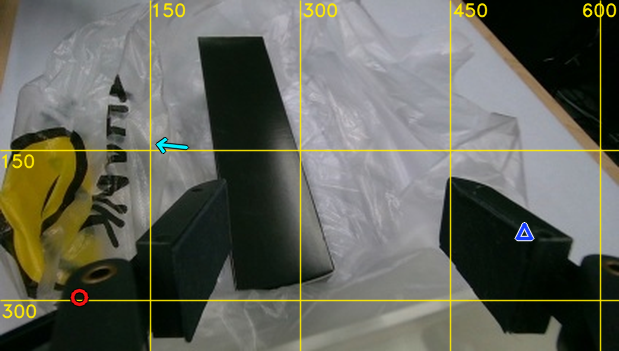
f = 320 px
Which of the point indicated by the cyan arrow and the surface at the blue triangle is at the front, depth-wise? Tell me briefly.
The surface at the blue triangle, I think.
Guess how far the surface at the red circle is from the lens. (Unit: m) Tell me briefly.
Its depth is about 0.055 m.
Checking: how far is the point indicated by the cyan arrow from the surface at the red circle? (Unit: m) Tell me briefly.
About 0.166 m apart.
